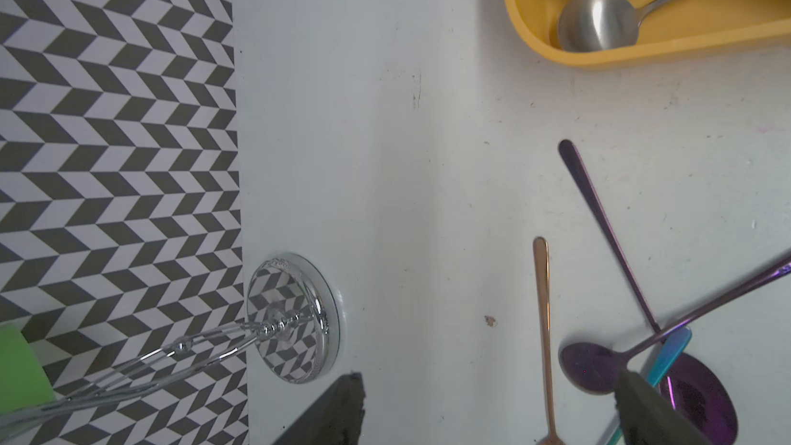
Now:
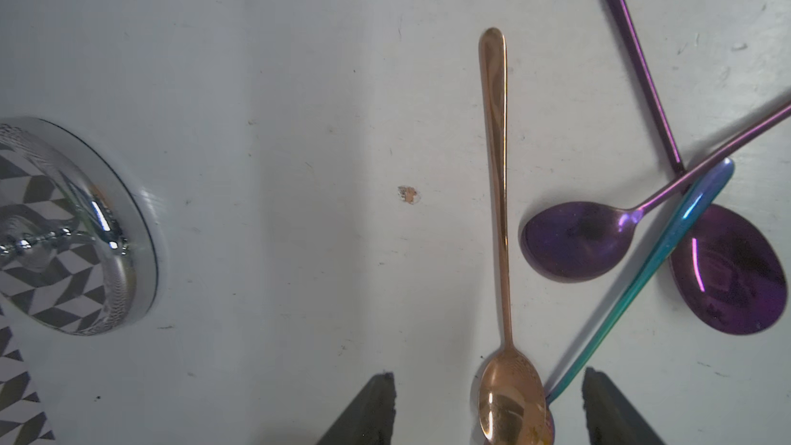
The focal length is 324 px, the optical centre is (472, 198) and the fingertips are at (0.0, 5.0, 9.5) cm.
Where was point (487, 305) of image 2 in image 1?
[538, 402]
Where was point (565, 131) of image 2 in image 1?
[584, 295]
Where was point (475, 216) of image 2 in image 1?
[530, 340]
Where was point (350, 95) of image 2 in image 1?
[460, 261]
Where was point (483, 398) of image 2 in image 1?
out of view
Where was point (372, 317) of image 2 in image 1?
[462, 399]
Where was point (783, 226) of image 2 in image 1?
[737, 374]
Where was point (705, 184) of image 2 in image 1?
[676, 340]
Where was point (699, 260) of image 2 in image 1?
[673, 392]
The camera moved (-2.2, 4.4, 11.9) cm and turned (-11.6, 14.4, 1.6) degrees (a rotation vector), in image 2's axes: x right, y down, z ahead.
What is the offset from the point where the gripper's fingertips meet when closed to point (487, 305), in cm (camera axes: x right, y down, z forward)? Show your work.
In image 1: (538, 402)
Lens distortion: small
With the camera's turn undone = (538, 402) rotated by (11.6, -14.4, -1.6) degrees = (457, 316)
Shift in x = 457 - 487 = -30 px
Pixels from centre = 457 - 472 = -15 px
Depth = (focal length * move right - pixels from centre * move ahead) / shift = (324 * (-2.2) - (-15) * 11.9) / (-30) = (-712.8 - (-178.5)) / (-30) = -534.3 / (-30) = 17.8 cm
Right of the camera ≈ 0.8 cm
Down from the camera ≈ 5.5 cm
From the fingertips = (right, down, depth) - fingertips = (0.8, 5.5, 17.8) - (0.0, 5.0, 9.5) = (0.8, 0.5, 8.3) cm
Between the fingers? no
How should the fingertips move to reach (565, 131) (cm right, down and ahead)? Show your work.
In image 1: (584, 295)
Lens distortion: small, but non-square pixels can throw off triangulation
Depth by eye ≈ 14.9 cm
Right of the camera ≈ 4.3 cm
Down from the camera ≈ -2.9 cm
From the fingertips = (right, down, depth) - fingertips = (4.3, -2.9, 14.9) - (0.0, 5.0, 9.5) = (4.3, -7.9, 5.4) cm
Between the fingers? no
